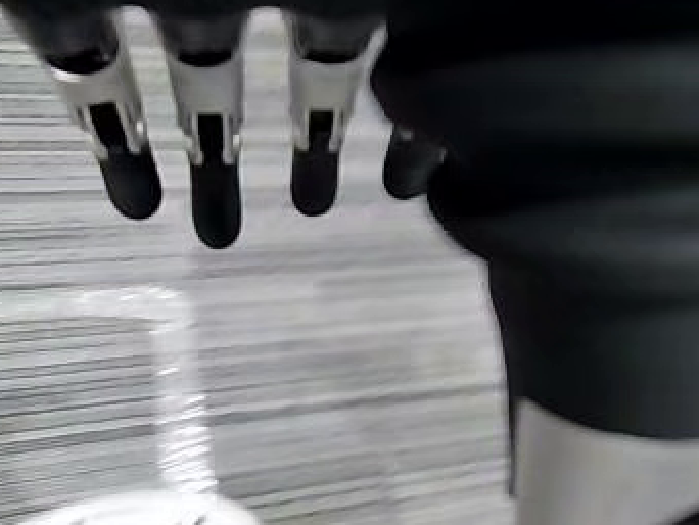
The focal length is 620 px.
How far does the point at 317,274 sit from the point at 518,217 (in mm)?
585

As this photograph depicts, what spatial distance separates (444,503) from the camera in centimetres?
60.8

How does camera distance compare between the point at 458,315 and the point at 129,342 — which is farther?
the point at 458,315

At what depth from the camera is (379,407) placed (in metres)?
0.614

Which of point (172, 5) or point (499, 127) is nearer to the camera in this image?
point (499, 127)

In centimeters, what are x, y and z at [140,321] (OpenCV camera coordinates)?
(-19.2, 5.3, 54.7)

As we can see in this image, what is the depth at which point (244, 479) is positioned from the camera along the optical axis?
0.536 m

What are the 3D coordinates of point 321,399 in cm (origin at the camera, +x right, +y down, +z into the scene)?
(-2.6, 13.3, 59.3)

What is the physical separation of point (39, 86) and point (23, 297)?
0.682 feet

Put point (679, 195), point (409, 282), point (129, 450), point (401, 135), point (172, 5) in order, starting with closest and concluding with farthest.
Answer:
point (679, 195)
point (172, 5)
point (401, 135)
point (129, 450)
point (409, 282)

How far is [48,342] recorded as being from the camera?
509 millimetres

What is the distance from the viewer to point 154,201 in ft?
0.560

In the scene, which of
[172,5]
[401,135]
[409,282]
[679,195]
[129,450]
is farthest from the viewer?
[409,282]

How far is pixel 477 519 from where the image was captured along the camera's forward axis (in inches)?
24.29

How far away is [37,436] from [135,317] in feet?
0.442

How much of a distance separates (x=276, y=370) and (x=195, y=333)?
86mm

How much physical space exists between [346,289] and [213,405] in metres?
0.186

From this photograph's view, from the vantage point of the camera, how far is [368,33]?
113 mm

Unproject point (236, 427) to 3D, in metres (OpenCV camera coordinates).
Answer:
(-0.104, 0.152, 0.549)

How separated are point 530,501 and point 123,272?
1.778ft

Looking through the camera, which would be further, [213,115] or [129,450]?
[129,450]

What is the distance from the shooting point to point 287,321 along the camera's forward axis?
23.83 inches

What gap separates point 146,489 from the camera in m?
0.500
